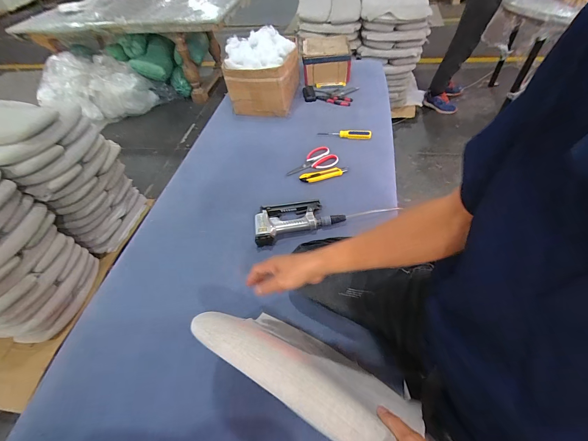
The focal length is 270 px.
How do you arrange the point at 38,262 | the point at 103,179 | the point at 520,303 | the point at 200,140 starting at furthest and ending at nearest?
the point at 103,179
the point at 38,262
the point at 200,140
the point at 520,303

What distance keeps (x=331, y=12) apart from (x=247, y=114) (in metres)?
1.23

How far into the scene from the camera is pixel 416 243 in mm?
398

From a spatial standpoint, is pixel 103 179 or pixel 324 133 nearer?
pixel 324 133

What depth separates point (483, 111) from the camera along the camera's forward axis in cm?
227.2

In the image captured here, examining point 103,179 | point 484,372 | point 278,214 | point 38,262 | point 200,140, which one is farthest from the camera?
point 103,179

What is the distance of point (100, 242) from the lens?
5.082ft

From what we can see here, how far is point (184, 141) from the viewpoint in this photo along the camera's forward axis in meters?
2.49

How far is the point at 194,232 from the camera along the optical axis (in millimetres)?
796

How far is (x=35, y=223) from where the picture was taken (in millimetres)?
1206

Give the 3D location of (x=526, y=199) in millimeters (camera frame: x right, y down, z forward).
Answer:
(188, -17, 220)

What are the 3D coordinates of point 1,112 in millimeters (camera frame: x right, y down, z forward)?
(-1254, -462, 1163)

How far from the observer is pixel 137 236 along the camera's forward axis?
2.673 ft

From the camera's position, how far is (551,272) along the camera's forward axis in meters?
0.20

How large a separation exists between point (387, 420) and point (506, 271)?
0.774 ft

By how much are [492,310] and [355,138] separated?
0.84 m

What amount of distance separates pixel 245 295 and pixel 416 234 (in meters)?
0.42

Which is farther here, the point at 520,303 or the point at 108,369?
the point at 108,369

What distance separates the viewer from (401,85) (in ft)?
6.84

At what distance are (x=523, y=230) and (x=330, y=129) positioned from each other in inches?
35.50

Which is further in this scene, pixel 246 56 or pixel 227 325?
pixel 246 56

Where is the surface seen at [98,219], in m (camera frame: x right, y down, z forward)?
(-1.094, -0.009, 1.522)

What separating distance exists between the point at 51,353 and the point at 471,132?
2.90 metres
